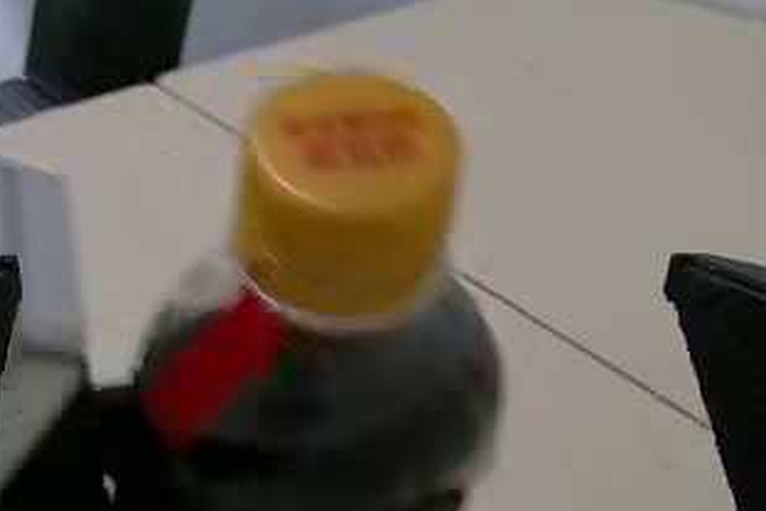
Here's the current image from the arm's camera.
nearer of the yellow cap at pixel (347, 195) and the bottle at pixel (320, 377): The yellow cap.
